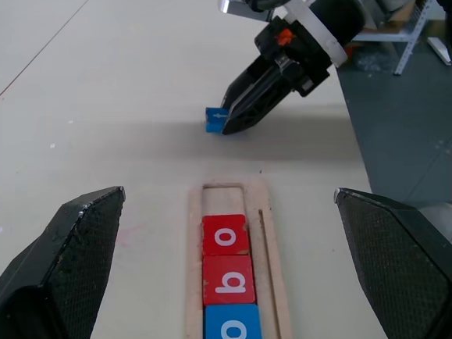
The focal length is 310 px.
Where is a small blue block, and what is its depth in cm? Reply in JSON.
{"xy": [234, 337], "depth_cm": 16.7}
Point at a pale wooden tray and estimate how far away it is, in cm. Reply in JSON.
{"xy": [218, 197], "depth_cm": 23.4}
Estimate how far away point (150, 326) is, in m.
0.177
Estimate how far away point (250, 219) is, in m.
0.220
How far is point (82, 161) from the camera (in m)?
0.265
